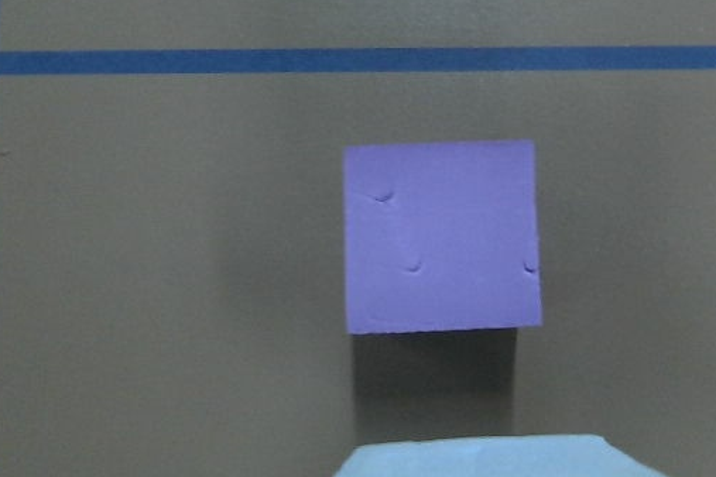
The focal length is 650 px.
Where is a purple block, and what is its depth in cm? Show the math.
Location: (439, 215)
Edges: (346, 240), (535, 233)
Apparent size = √((535 - 346)² + (240 - 233)²) = 189 px
Physical size ≈ 5.9 cm
Depth = focal length × physical size / apparent size = 650 × 5.9 / 189 = 20.3 cm
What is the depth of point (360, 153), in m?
0.207
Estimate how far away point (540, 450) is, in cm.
15.0
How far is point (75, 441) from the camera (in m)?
0.259
